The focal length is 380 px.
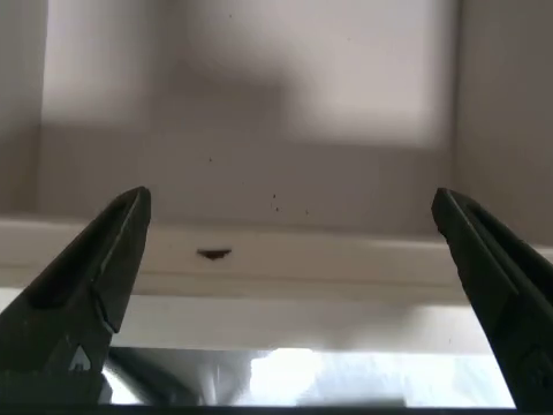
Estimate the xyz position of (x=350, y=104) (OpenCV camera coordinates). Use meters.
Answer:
(0.055, -0.077, 0.282)

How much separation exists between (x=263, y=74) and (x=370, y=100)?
0.08 metres

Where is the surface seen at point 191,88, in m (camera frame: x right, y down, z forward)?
(-0.062, -0.087, 0.272)

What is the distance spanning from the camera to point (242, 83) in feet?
0.90

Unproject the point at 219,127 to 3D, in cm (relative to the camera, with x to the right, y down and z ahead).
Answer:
(-4.2, -5.8, 27.4)

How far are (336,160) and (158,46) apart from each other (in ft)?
0.50

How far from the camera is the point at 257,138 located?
0.28m

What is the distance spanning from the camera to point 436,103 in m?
0.28

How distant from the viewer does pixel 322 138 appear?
280 mm

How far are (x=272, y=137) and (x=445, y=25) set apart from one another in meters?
0.15

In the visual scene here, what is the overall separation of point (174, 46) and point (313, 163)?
5.12 inches

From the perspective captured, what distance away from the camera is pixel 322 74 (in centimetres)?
27.8

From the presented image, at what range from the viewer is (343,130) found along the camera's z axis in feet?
0.93

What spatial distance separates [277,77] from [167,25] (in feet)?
0.28

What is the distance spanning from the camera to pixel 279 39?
0.27 meters

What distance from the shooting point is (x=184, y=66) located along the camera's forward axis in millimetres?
269

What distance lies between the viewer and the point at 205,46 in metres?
0.27
